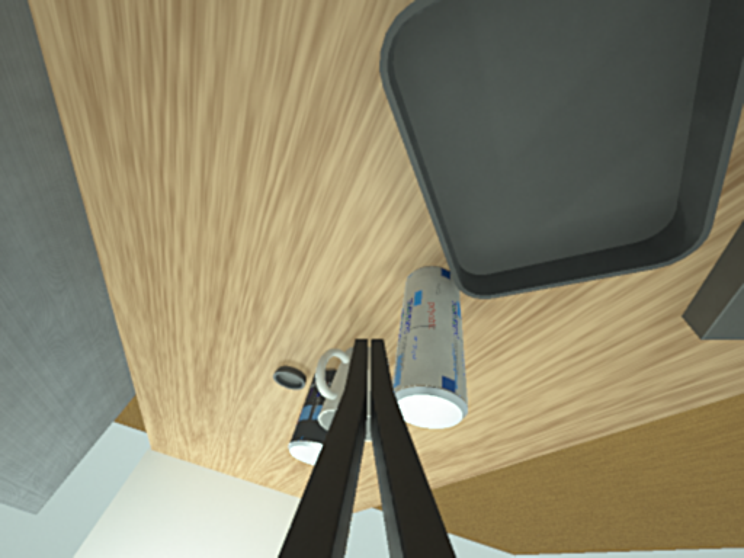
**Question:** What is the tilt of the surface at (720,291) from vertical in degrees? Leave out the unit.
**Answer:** 0

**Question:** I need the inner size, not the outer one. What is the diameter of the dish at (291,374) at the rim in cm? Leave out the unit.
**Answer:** 4.5

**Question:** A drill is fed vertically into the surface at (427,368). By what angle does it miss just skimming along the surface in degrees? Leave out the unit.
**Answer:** 0

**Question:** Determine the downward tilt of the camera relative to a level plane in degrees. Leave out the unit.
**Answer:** 48

